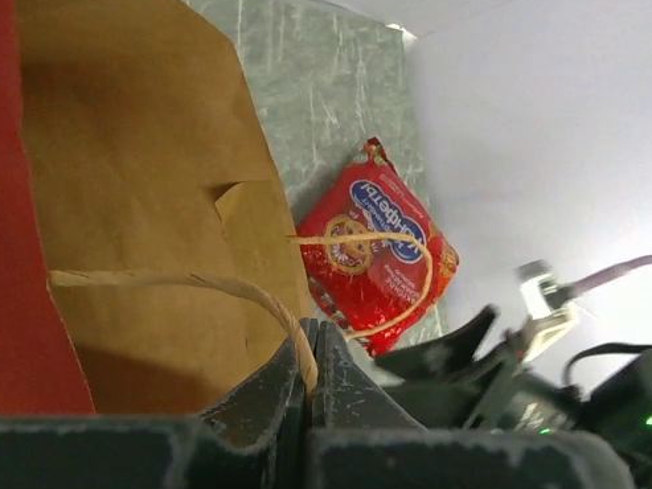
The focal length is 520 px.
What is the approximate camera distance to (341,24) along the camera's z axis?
0.713m

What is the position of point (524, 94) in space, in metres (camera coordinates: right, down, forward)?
(0.293, -0.221, 0.764)

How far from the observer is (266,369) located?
0.344 feet

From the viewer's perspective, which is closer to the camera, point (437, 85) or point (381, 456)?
point (381, 456)

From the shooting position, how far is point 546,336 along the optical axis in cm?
36.8

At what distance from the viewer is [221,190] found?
0.686 ft

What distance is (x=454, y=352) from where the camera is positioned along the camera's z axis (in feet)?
1.473

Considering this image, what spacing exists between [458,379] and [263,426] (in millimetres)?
310

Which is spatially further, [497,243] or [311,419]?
[497,243]

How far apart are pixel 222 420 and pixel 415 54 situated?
868 mm

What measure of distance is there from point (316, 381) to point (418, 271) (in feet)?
1.822

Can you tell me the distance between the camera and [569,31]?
2.335ft

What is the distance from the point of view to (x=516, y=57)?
0.763 metres

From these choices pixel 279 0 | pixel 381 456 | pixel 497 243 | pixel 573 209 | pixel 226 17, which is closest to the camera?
pixel 381 456

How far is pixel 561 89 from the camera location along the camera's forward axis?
2.397 ft

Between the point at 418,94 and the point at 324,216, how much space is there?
1.270ft

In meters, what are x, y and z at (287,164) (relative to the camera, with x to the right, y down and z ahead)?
(-0.044, -0.093, 0.613)
